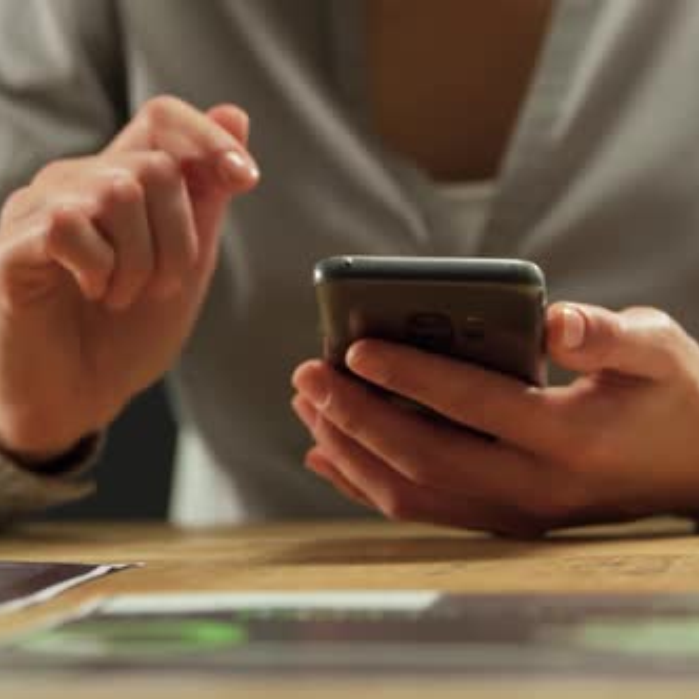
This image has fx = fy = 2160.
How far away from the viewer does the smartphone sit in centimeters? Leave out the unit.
68.5

